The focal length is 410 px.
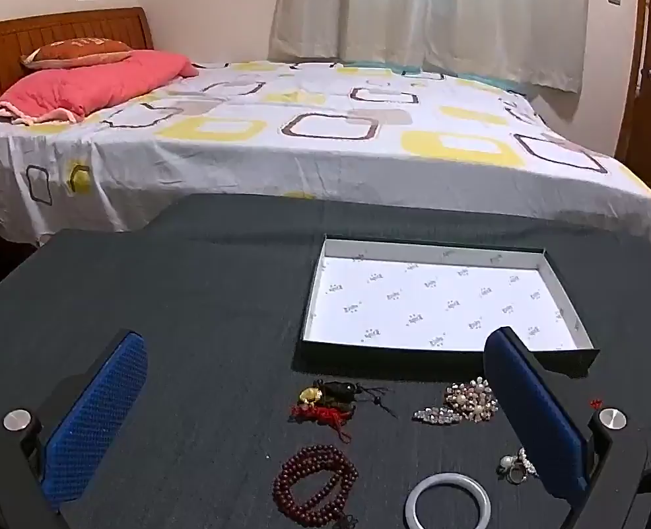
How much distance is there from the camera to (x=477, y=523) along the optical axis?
0.856ft

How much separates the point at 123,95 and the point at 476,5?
1671mm

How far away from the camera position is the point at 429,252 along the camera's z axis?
21.98 inches

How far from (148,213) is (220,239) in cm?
33.6

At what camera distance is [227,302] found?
485 mm

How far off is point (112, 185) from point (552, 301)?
2.973 ft

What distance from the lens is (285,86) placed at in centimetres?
137.7

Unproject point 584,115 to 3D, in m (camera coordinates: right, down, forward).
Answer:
(1.493, -0.801, 1.867)

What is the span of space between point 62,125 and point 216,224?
27.52 inches

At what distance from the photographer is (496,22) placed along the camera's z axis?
5.337 ft

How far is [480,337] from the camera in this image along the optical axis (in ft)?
1.45

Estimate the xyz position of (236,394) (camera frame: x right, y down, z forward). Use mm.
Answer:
(-84, 127, 373)

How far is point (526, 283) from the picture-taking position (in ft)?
1.73

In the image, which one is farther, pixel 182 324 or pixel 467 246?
pixel 467 246

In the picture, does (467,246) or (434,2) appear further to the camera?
(434,2)

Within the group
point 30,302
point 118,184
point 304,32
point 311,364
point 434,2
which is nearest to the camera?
point 311,364

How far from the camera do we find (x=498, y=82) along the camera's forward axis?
179.5 centimetres

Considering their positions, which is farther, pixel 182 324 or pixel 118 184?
pixel 118 184

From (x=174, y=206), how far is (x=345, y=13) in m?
1.57

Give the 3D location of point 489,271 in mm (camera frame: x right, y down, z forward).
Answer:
(235, 13, 553)

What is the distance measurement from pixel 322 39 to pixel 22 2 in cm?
151.3

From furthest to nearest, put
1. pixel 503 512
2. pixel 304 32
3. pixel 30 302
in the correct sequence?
1. pixel 304 32
2. pixel 30 302
3. pixel 503 512

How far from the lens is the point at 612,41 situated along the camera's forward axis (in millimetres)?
1595
